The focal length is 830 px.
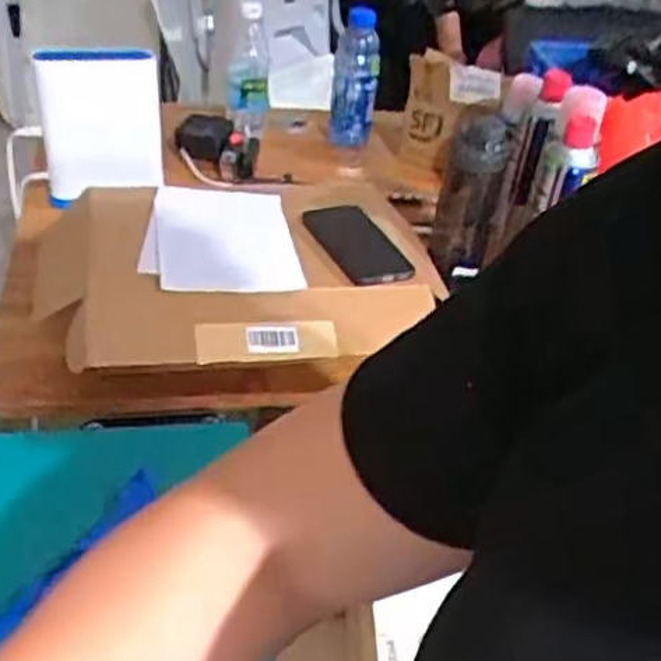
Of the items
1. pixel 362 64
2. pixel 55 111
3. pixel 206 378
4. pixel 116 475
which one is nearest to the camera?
pixel 116 475

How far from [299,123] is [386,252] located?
35.5 centimetres

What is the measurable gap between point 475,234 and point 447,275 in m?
0.065

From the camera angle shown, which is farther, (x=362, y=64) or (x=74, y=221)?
(x=362, y=64)

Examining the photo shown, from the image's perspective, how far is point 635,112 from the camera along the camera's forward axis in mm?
1035

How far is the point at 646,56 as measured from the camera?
138.1 centimetres

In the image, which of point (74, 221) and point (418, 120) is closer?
point (74, 221)

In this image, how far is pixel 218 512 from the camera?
35.5 centimetres

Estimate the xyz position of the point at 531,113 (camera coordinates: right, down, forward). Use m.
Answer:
(0.255, -0.273, 1.065)

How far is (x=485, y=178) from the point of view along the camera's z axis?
3.422 feet

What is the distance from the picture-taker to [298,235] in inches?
40.17

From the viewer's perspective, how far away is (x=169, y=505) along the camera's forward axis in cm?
36.5

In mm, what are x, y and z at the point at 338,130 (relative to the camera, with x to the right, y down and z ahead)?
(14, -311, 1324)

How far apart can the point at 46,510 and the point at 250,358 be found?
9.87 inches

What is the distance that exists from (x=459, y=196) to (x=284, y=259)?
24.0cm

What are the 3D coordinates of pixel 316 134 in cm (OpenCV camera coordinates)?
(-2.1, -30.3, 131.5)

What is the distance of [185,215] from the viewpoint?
1009 millimetres

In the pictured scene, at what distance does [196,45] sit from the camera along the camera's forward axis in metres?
2.067

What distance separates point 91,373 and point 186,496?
0.515m

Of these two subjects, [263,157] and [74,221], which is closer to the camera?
[74,221]

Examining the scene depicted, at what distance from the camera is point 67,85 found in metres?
1.089

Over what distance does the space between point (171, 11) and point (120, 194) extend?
1.033 meters

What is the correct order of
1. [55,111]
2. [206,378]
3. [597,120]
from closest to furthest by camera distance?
1. [206,378]
2. [597,120]
3. [55,111]
